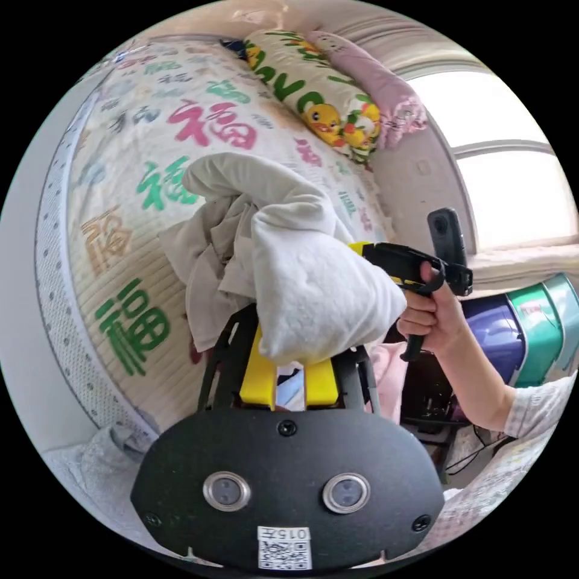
camera to the spot at (351, 224) distance pls
[millimetres]
=> 565mm.
Measure the spot at (169, 163) to the spot at (152, 359), straight line. [millimetres]
=> 315mm.
Do you think the spot at (374, 194) or the spot at (152, 359) is closer to the camera?
=> The spot at (152, 359).
